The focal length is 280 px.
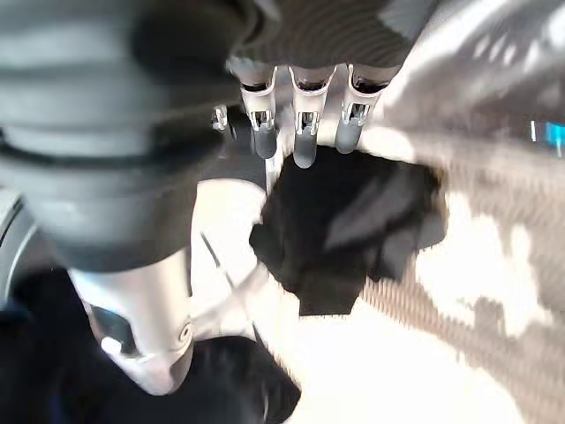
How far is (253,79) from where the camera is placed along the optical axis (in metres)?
0.126

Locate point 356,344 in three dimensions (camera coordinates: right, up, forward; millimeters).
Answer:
(119, -162, 382)

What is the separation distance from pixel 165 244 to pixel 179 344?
0.142 feet

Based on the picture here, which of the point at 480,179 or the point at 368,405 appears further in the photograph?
the point at 368,405

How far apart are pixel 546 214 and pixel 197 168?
10.35 inches

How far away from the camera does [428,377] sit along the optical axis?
12.25 inches

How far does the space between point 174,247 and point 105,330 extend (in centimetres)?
3.5

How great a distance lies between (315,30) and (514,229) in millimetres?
245

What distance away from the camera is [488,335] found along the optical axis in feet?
0.827

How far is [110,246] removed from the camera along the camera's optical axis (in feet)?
0.216

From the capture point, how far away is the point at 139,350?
0.288 feet

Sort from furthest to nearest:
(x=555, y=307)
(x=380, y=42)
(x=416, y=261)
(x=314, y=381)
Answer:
1. (x=314, y=381)
2. (x=416, y=261)
3. (x=555, y=307)
4. (x=380, y=42)

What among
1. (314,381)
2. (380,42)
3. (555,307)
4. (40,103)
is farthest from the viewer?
(314,381)

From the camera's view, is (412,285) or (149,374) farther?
(412,285)

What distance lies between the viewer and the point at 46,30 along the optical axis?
1.46 inches

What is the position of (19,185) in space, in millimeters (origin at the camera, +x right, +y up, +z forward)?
(-47, 7, 53)

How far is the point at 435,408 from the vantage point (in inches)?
12.33

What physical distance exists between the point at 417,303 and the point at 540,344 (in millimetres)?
100

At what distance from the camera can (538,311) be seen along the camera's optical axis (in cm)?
21.8

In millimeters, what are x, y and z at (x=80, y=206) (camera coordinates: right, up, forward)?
(-39, 4, 58)

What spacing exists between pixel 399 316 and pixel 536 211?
16.8cm

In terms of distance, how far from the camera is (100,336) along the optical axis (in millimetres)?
84

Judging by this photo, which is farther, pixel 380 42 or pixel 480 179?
pixel 480 179
